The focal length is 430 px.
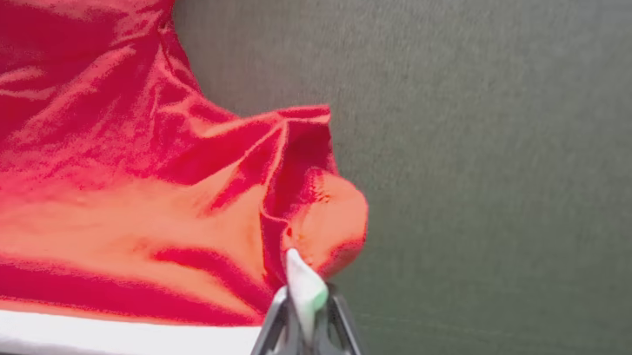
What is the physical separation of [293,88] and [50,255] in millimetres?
124

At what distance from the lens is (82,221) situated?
183mm

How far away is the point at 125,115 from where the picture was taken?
0.198m

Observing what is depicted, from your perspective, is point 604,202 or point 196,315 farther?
point 604,202

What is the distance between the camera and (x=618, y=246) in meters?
0.178

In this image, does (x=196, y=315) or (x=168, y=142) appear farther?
(x=168, y=142)

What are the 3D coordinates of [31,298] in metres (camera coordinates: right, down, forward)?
(-0.114, 0.048, 0.163)

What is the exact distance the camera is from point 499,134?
18.9cm

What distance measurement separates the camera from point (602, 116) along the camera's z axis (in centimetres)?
18.8

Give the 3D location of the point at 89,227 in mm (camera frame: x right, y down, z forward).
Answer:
(-97, 22, 180)

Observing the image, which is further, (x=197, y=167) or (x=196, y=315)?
(x=197, y=167)

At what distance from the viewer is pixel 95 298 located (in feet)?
0.524

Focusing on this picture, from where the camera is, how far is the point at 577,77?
0.630ft

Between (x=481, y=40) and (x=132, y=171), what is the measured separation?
16.6 cm

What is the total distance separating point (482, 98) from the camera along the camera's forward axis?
193 millimetres

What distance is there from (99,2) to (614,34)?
23.2 cm

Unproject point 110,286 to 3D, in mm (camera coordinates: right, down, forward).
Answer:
(-79, 42, 159)

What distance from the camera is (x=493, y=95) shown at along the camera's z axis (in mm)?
193

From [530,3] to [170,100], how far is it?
0.541 ft

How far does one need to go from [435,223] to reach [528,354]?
0.220ft
